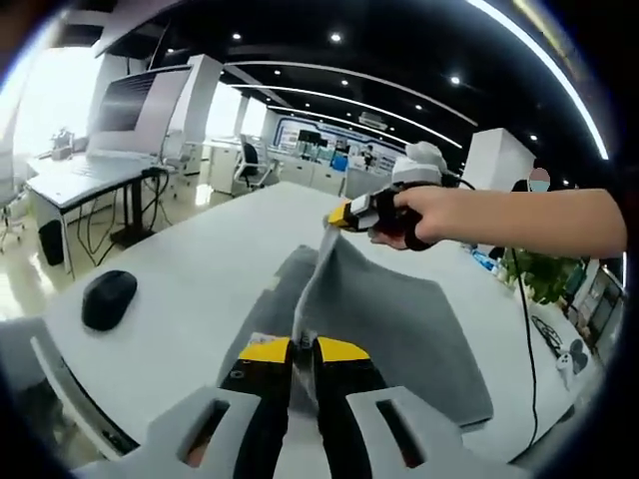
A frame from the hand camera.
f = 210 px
As far as I can tell, pixel (172, 314) is 19.9 centimeters from the camera.
Seen from the camera, the white table at pixel (200, 260) lies at a depth of 30.7 centimeters.
When the grey towel at pixel (399, 329) and pixel (353, 119) are compared by camera distance, the farther is pixel (353, 119).
Of pixel (341, 280) and pixel (465, 129), the lower depth value goes to pixel (341, 280).
Between pixel (362, 142) and pixel (474, 291), the one closer to the camera is pixel (474, 291).
Relative to the camera, pixel (440, 291) sits at a depth of 43.0 centimeters.
